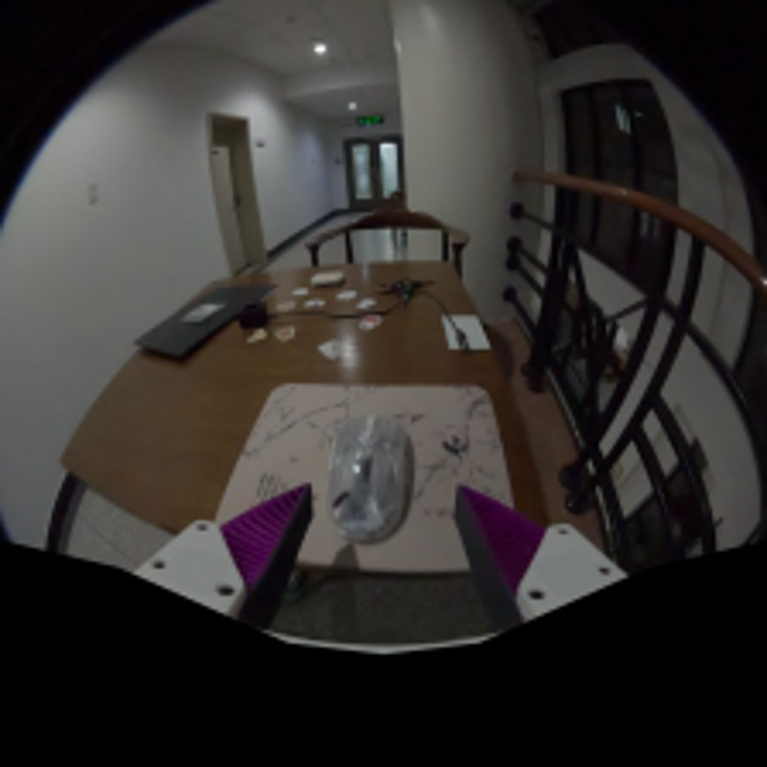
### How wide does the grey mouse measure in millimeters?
65 mm

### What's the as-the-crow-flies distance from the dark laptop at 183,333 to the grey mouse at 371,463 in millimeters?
504 mm

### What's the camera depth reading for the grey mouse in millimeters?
239 mm

